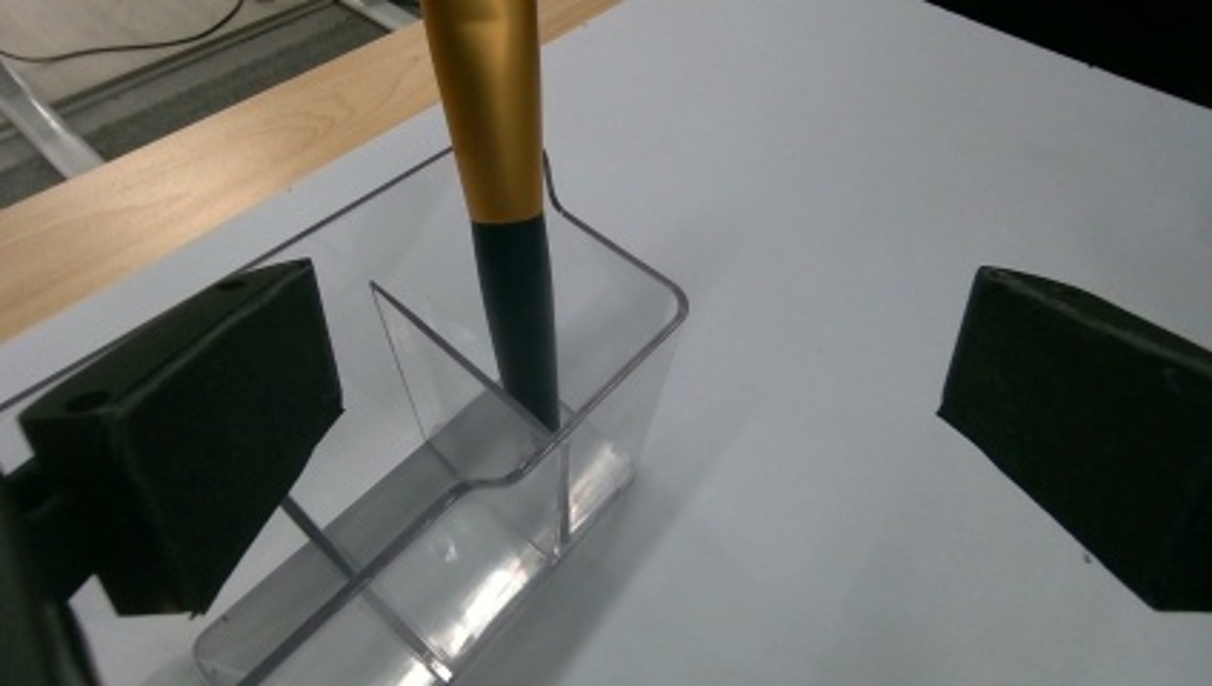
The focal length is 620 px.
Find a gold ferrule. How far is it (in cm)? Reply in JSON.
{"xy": [481, 32], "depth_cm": 11.3}
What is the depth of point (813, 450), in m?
0.215
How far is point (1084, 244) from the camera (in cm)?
28.7
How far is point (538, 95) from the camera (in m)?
0.125
